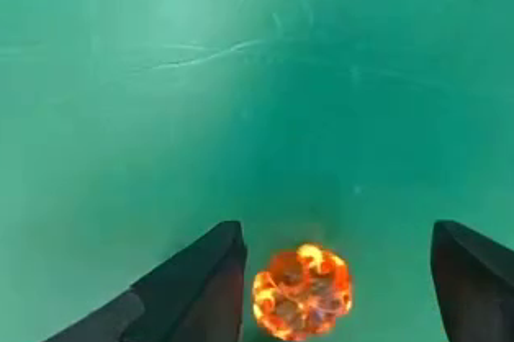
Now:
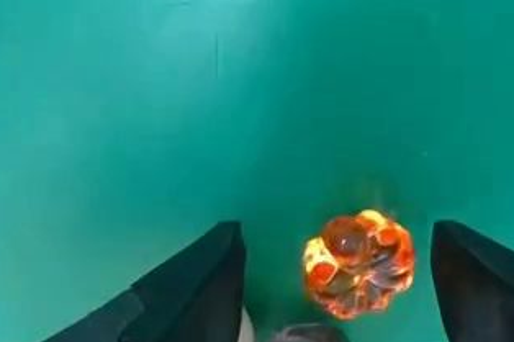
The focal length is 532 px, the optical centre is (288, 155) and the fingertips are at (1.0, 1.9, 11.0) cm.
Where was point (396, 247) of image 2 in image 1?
[333, 276]
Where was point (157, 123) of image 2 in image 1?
[114, 172]
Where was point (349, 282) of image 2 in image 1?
[295, 309]
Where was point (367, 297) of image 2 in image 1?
[312, 321]
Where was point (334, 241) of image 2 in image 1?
[279, 273]
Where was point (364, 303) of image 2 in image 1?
[309, 327]
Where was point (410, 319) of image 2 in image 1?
[353, 340]
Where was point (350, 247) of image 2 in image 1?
[293, 278]
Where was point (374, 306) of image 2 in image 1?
[318, 330]
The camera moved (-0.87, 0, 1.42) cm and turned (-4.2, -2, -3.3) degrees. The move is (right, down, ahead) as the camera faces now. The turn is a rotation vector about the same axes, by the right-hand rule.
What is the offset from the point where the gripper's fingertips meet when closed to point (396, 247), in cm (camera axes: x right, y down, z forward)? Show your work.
In image 1: (333, 276)
Lens distortion: small
With the camera's turn undone = (333, 276) rotated by (4.2, 2, 3.3) degrees = (345, 239)
Parallax in x = 345 - 396 = -51 px
Pixels from centre = 345 - 288 = 57 px
Depth = (focal length · move right - pixels from centre · move ahead) / parallax = (532 · (-0.87) - 57 · 1.42) / (-51) = (-462.84 - 80.94) / (-51) = -543.78 / (-51) = 10.7 cm
Right of the camera = (x - centre x) · depth / focal length = (396 - 288) · 10.7 / 532 = 2.2 cm
Down from the camera = (y - centre y) · depth / focal length = (247 - 155) · 10.7 / 532 = 1.9 cm
Offset = (right, down, depth) - fingertips = (2.2, 1.9, 10.7) - (1.0, 1.9, 11.0) = (1.2, 0.0, -0.3) cm
Between the fingers? yes
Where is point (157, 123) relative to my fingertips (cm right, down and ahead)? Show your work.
In image 1: (114, 172)
Lens distortion: small
With the camera's turn undone = (114, 172) rotated by (4.2, 2, 3.3) degrees = (135, 124)
Parallax in x = 135 - 157 = -22 px
Pixels from centre = 135 - 288 = -153 px
Depth = (focal length · move right - pixels from centre · move ahead) / parallax = (532 · (-0.87) - (-153) · 1.42) / (-22) = (-462.84 - (-217.26)) / (-22) = -245.58 / (-22) = 11.2 cm
Right of the camera = (x - centre x) · depth / focal length = (157 - 288) · 11.2 / 532 = -2.8 cm
Down from the camera = (y - centre y) · depth / focal length = (123 - 155) · 11.2 / 532 = -0.7 cm
Offset = (right, down, depth) - fingertips = (-2.8, -0.7, 11.2) - (1.0, 1.9, 11.0) = (-3.8, -2.6, 0.2) cm
Between the fingers? no
